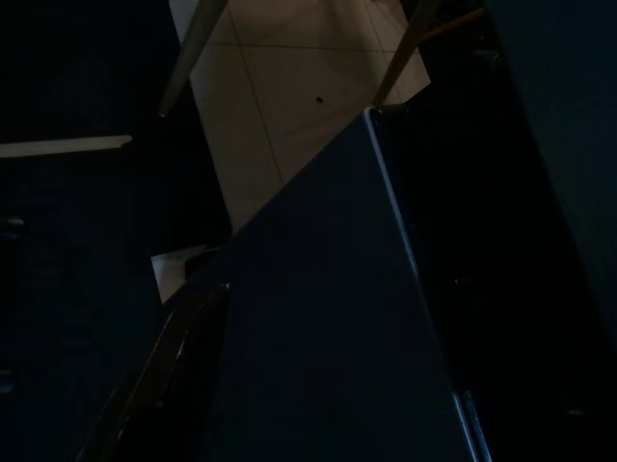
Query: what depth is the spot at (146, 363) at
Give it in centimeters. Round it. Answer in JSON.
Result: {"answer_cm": 7}
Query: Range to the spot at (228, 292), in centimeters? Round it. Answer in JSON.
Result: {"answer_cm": 10}
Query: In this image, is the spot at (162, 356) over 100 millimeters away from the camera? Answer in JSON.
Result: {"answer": false}
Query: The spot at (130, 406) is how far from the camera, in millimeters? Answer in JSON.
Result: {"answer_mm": 64}
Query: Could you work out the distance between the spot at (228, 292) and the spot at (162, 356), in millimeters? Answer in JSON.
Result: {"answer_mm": 32}
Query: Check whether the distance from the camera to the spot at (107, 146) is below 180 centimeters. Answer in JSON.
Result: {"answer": true}
